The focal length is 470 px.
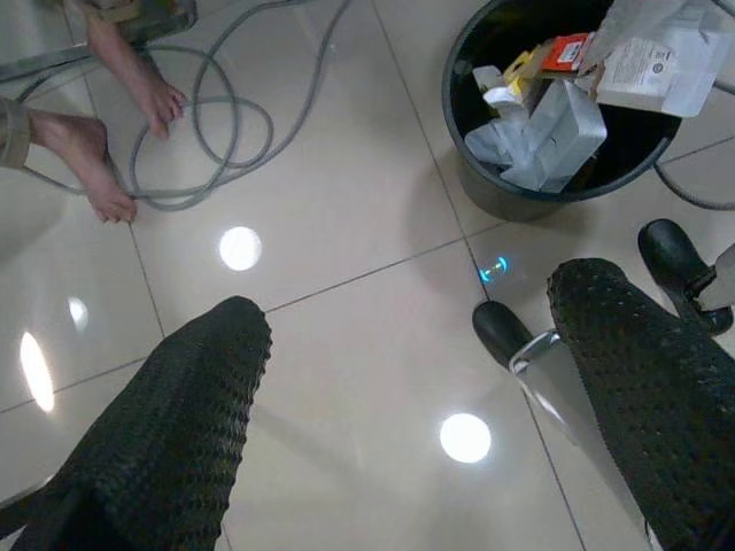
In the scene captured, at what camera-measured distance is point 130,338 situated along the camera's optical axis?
0.80 m

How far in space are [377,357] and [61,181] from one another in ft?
2.13

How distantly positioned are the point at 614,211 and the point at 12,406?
1073 mm

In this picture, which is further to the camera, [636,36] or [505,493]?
[505,493]

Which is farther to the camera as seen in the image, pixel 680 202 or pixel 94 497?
pixel 680 202

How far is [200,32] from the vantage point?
0.81 m

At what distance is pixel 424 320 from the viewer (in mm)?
732

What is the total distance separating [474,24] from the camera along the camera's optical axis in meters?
0.51

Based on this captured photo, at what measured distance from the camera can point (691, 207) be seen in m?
0.69

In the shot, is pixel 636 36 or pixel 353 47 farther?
pixel 353 47

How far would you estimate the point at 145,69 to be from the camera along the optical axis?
30.06 inches

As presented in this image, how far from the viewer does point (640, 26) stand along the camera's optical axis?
483 mm

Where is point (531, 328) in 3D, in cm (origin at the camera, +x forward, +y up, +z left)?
(71.0, -8.3, -24.0)

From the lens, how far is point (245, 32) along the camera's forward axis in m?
0.80

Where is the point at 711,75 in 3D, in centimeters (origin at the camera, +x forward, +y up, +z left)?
(46.0, 19.8, -33.4)

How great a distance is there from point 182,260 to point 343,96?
0.39m

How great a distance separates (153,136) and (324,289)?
0.41 meters

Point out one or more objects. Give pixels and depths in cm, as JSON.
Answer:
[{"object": "orange packet", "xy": [569, 52], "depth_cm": 52.0}]
